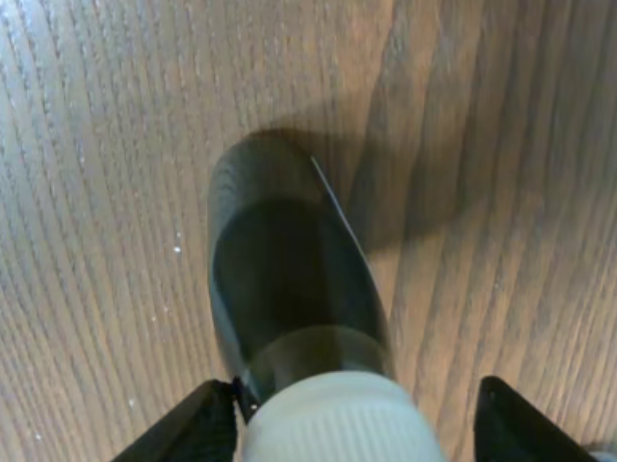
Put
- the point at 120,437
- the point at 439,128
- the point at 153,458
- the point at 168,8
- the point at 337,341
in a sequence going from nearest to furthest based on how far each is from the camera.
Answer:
the point at 153,458 < the point at 337,341 < the point at 168,8 < the point at 439,128 < the point at 120,437

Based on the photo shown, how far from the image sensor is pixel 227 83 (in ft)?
0.477

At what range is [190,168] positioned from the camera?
0.155 meters

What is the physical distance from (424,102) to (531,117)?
37mm

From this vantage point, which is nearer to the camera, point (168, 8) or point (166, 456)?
point (166, 456)

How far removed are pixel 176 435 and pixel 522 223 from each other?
147 millimetres

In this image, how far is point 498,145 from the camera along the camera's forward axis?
0.541 feet

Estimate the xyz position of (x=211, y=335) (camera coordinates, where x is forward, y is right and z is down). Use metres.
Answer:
(0.184, -0.034, 0.036)

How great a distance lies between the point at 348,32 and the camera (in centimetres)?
14.3

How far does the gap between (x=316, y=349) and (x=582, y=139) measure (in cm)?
13.2

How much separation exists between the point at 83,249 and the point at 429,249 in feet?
0.369

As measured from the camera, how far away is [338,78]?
0.149 metres

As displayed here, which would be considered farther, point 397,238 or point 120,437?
point 120,437

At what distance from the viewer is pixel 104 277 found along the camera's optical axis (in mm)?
168

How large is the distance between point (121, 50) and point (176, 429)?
0.104m

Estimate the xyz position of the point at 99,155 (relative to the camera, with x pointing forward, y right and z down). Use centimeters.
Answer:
(15.0, -5.9, -2.2)

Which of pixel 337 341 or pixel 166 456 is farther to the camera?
pixel 337 341

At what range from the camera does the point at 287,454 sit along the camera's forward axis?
0.072m

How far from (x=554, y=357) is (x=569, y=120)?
10.5 centimetres

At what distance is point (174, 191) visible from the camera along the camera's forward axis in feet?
0.519

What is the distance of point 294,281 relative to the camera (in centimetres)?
10.2

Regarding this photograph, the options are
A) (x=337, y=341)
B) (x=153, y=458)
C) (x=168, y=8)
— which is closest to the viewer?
(x=153, y=458)

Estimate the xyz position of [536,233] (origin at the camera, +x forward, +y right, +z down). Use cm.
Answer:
(18.3, 8.3, 0.1)
